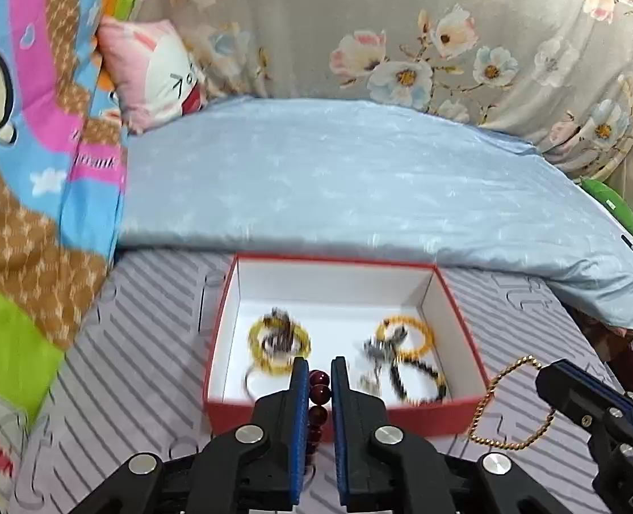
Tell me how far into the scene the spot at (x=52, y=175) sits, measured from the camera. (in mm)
It's about 404 mm away.

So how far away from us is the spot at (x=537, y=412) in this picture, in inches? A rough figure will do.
It's 11 in away.

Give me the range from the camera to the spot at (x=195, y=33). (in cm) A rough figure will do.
The spot at (x=195, y=33) sits about 92 cm away.

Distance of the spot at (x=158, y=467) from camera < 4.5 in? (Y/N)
Y

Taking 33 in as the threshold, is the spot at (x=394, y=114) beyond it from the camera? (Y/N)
Y

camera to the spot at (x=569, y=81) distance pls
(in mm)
About 880 mm.

